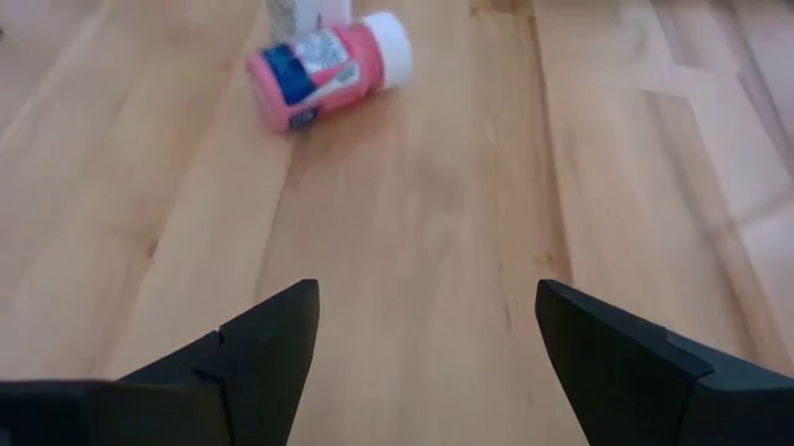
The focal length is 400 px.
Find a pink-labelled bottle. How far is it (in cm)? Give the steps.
Pixel: (343, 62)
Edge pixels: (257, 97), (408, 42)
Span in the image = sqrt((408 - 257)^2 + (97 - 42)^2) = 161 px
Actual span ≈ 8.0 cm
Depth = focal length * actual span / span in the image = 400 * 8.0 / 161 = 19.9 cm
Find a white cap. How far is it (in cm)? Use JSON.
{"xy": [387, 30], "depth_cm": 19.9}
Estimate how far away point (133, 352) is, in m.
0.152
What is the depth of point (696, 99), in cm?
25.0
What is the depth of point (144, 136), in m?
0.201
